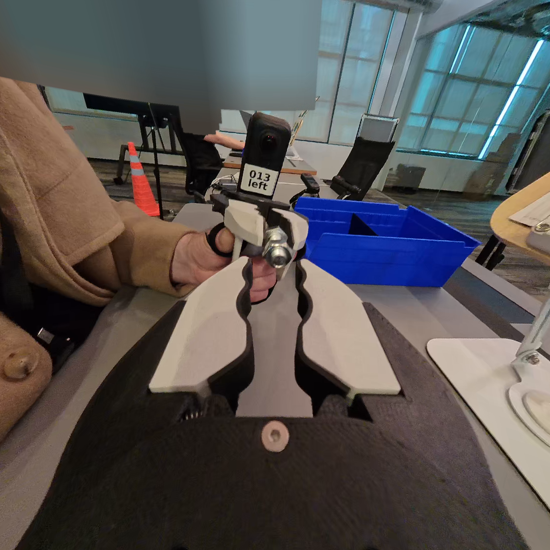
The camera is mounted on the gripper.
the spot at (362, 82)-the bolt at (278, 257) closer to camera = bolt at (278, 257)
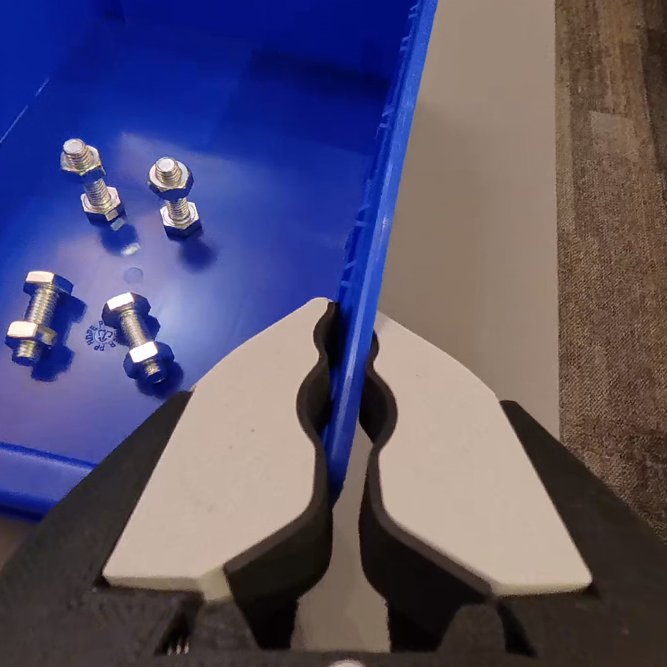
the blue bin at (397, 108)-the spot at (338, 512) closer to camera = blue bin at (397, 108)
